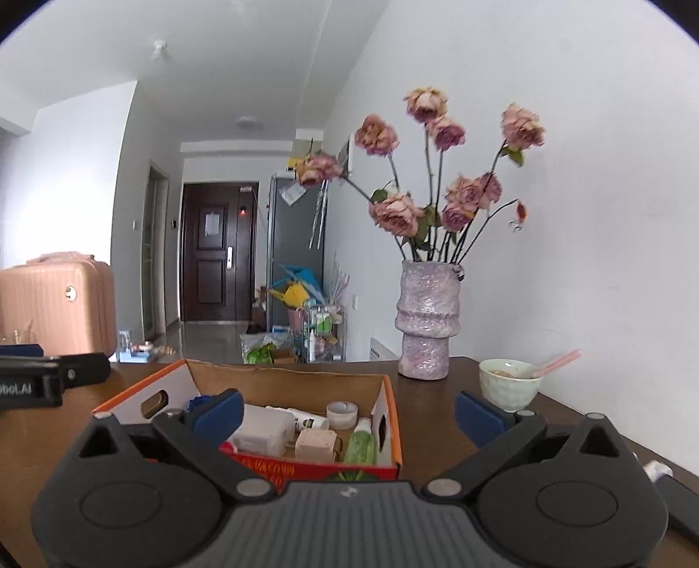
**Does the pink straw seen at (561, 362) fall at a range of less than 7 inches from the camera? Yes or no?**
No.

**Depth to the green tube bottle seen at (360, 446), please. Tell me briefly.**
14.0 inches, roughly.

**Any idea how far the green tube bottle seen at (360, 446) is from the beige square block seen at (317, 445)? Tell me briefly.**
Roughly 2.0 inches in a straight line.

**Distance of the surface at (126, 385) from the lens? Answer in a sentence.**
The surface at (126, 385) sits about 20.1 inches away.

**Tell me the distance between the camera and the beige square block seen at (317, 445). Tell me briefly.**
13.4 inches or so.

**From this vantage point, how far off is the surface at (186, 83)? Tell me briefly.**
87.6 inches.

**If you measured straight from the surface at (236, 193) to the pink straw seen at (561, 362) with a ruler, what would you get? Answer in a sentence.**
I'd say 192.6 inches.

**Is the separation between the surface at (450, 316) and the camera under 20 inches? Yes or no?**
No.

